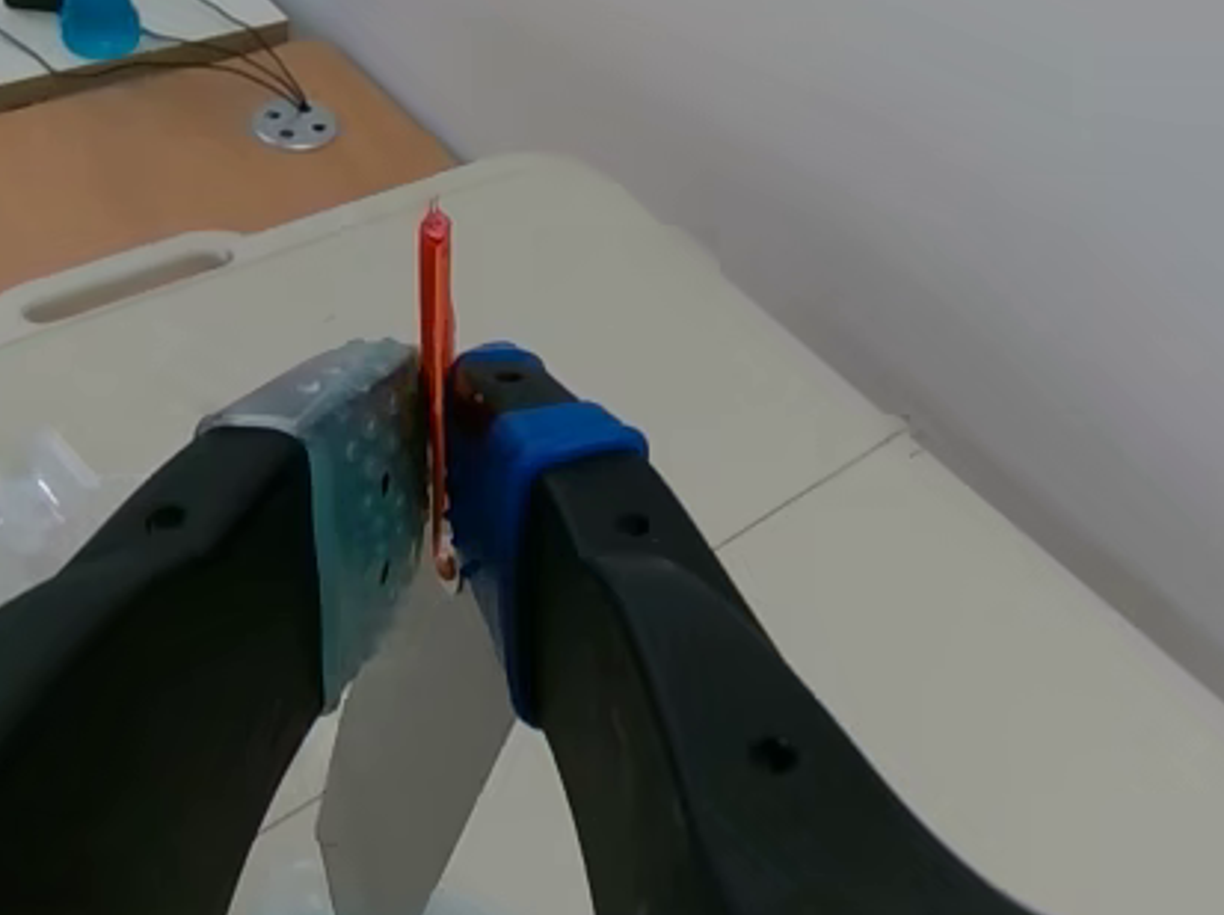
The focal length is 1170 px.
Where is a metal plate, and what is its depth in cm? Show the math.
Location: (283, 128)
Edge pixels: (253, 124), (336, 124)
Span in the image = 336 - 253 = 83 px
Real span: about 7.2 cm
Distance = focal length * real span / span in the image = 1170 * 7.2 / 83 = 101.5 cm
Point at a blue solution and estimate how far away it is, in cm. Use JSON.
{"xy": [99, 10], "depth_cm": 102.9}
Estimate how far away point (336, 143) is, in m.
1.022
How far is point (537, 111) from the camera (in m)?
0.931
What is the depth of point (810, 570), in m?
0.510
